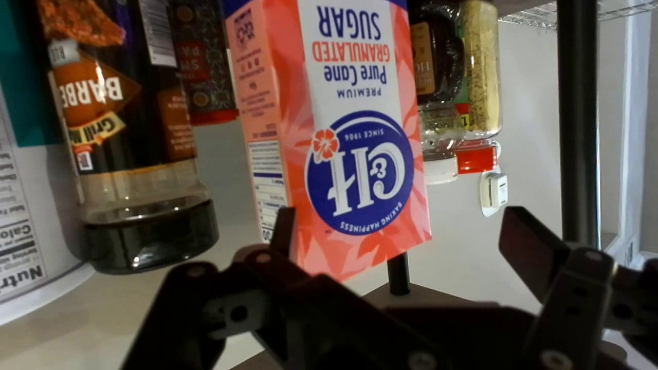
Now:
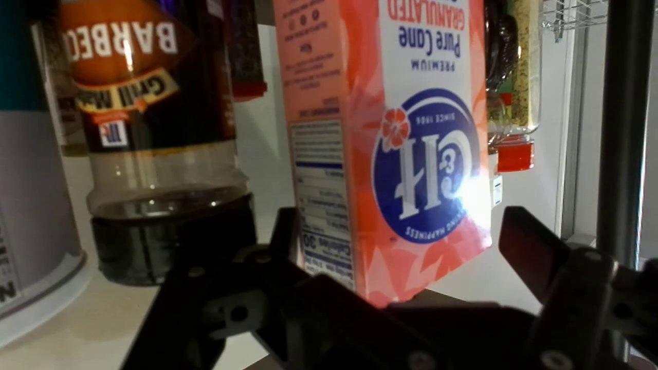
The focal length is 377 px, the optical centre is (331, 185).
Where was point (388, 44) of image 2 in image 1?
[315, 80]
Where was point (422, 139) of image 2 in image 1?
[352, 151]
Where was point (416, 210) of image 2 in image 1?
[349, 209]
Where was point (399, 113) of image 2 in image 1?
[328, 133]
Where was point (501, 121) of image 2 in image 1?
[455, 128]
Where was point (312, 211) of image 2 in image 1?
[266, 211]
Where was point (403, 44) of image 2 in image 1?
[328, 79]
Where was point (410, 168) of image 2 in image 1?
[341, 175]
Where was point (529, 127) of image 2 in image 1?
[489, 132]
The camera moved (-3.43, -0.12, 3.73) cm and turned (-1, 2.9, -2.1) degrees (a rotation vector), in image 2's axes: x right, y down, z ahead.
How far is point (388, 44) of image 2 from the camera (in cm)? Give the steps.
Same point in image 1: (315, 80)
Lens distortion: small
Corrected for the turn = (315, 80) rotated by (1, -2.9, 2.1) degrees = (300, 72)
Parallax in x = 300 - 388 = -88 px
Pixels from centre = 300 - 331 = -31 px
Depth = (focal length · move right - pixels from centre · move ahead) / parallax = (377 · (-3.43) - (-31) · 3.73) / (-88) = (-1293.11 - (-115.63)) / (-88) = -1177.48 / (-88) = 13.4 cm
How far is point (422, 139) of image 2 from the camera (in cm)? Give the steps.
Same point in image 1: (352, 151)
Lens distortion: small
Corrected for the turn = (352, 151) rotated by (1, -2.9, 2.1) degrees = (334, 145)
Parallax in x = 334 - 422 = -88 px
Pixels from centre = 334 - 331 = 3 px
Depth = (focal length · move right - pixels from centre · move ahead) / parallax = (377 · (-3.43) - 3 · 3.73) / (-88) = (-1293.11 - 11.19) / (-88) = -1304.3 / (-88) = 14.8 cm
